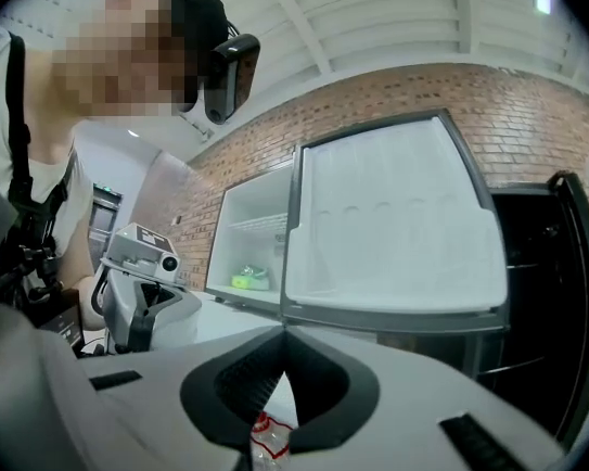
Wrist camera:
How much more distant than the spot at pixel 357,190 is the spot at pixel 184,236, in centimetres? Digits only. 124.7
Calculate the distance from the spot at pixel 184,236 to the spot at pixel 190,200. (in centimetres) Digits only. 43.6
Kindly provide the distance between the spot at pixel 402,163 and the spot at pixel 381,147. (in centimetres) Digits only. 5.4
